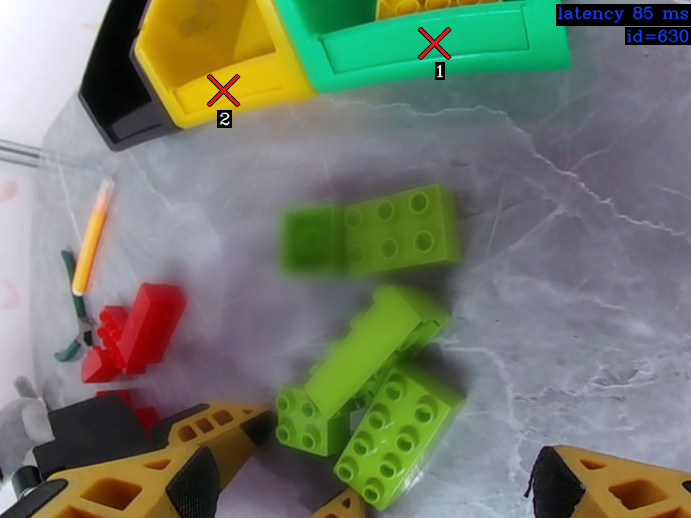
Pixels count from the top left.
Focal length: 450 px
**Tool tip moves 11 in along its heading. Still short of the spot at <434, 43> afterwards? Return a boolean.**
false

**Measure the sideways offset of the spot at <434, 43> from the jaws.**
I'd say 0.9 in right.

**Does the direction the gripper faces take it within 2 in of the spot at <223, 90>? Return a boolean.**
false

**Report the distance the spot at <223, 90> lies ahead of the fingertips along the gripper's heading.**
Estimated 7.5 in.

